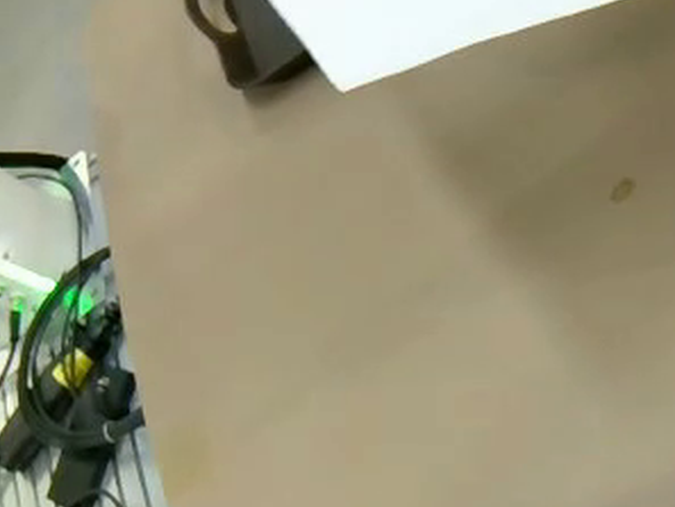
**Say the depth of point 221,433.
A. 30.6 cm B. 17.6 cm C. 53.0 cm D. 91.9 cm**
C. 53.0 cm

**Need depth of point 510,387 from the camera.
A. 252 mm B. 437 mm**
B. 437 mm

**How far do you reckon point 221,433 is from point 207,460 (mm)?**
20 mm

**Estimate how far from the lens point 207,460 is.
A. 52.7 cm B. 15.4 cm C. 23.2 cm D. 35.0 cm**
A. 52.7 cm

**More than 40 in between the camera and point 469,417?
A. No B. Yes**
A. No

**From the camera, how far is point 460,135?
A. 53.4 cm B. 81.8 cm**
A. 53.4 cm

